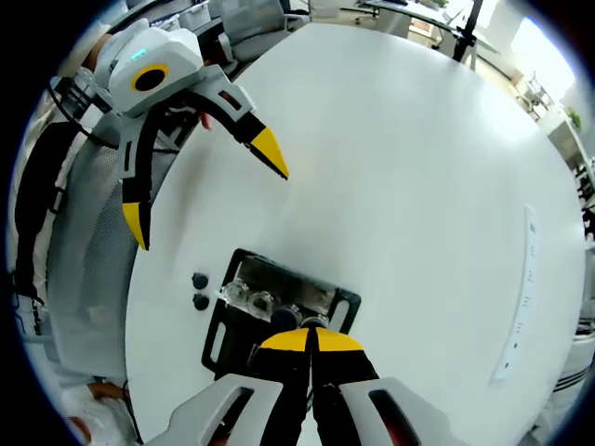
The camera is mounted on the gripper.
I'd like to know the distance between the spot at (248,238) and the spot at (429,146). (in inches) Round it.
10 inches.
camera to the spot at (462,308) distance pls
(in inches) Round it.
6 inches.
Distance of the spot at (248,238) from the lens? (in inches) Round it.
8 inches.
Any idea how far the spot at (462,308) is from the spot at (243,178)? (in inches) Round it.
12 inches.
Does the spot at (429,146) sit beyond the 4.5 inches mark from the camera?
Yep.
